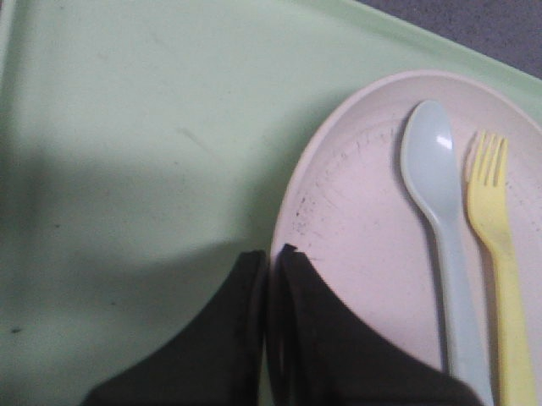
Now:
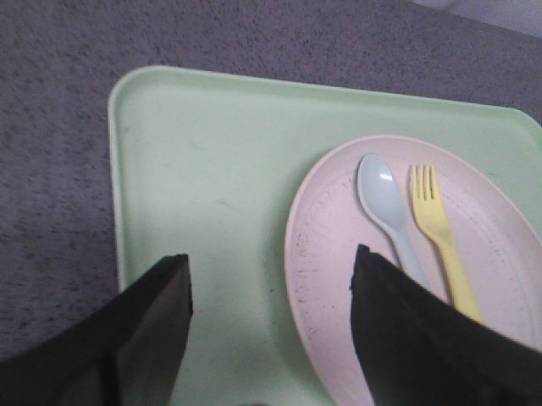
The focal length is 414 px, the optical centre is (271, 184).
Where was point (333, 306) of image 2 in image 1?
hidden
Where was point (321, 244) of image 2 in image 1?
[330, 220]
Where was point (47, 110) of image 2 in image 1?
out of view
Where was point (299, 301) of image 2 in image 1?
hidden
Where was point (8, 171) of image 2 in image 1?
out of view
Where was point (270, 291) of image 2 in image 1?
hidden
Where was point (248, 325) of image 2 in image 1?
hidden
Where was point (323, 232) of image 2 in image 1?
[335, 204]
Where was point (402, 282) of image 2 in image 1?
on the gripper
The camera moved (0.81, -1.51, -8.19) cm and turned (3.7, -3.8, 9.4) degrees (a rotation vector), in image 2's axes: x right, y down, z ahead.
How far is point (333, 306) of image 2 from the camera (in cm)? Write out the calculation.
Match in image 1: hidden, so can't triangulate
Depth ≈ 23.2 cm
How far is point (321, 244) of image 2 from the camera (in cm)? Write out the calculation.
Match in image 1: (330, 220)
Lens distortion: small
Corrected for the turn = (330, 220) rotated by (-3.7, 3.8, -9.4) degrees = (366, 235)
Parallax in x = 366 − 321 = 45 px
Pixels from centre = 366 − 271 = 95 px
Depth = (focal length × move right − pixels from centre × move ahead) / parallax = (414 × 0.81 − 95 × (-8.19)) / 45 = (335.34 − (-778.05)) / 45 = 1113.39 / 45 = 24.7 cm
